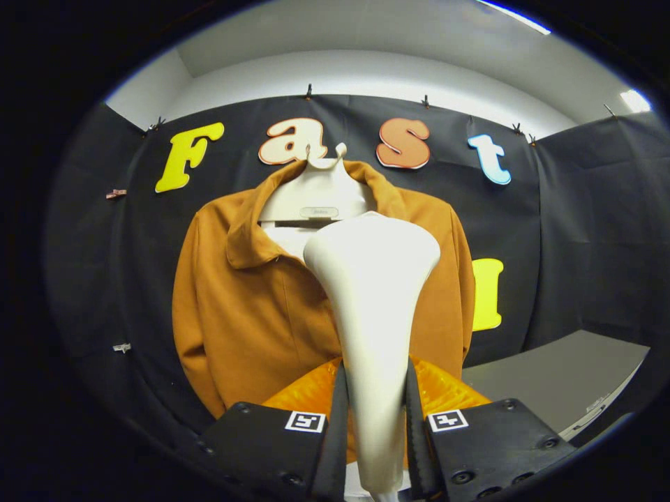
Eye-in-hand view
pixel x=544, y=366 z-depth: 255 mm
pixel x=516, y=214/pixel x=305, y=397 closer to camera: pixel x=305, y=397
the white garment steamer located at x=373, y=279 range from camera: 119 mm
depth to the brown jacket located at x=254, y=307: 258 mm
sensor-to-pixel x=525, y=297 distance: 700 mm
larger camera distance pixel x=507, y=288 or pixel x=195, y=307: pixel x=507, y=288
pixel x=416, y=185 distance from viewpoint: 726 mm
